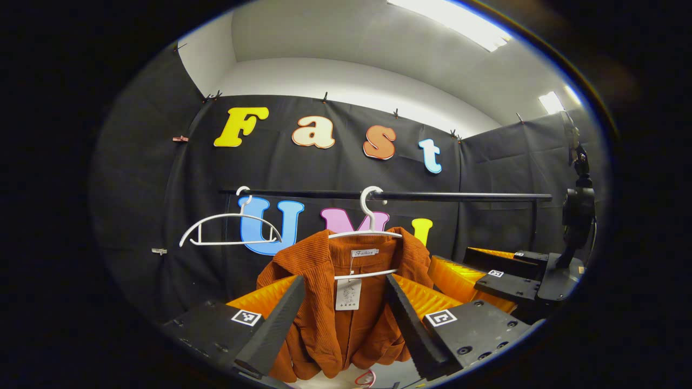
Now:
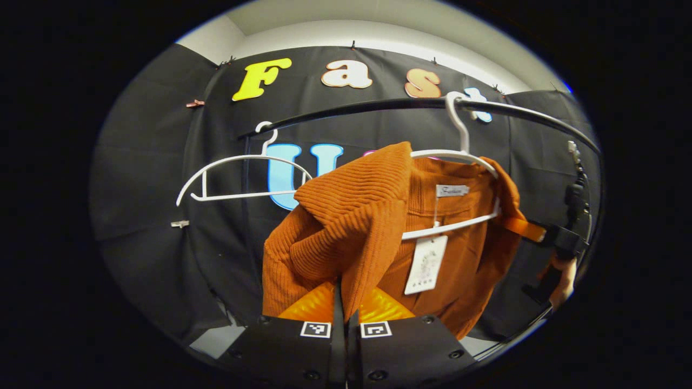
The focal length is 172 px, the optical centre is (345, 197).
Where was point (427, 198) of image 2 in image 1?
[344, 258]
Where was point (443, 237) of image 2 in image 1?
[358, 280]
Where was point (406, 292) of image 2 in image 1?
[337, 309]
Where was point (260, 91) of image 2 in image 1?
[239, 140]
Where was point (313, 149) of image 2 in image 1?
[280, 204]
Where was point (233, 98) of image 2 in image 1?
[215, 143]
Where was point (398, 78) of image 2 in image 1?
[358, 136]
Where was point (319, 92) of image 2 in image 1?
[288, 150]
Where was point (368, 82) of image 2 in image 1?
[331, 142]
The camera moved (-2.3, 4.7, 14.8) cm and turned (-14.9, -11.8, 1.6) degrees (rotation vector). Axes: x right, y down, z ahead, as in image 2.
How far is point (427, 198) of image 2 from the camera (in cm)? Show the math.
Match in image 1: (344, 258)
Lens distortion: too large to triangulate
Depth ≈ 17.4 cm
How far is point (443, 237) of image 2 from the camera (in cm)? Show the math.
Match in image 1: (358, 280)
Lens distortion: too large to triangulate
Depth ≈ 17.5 cm
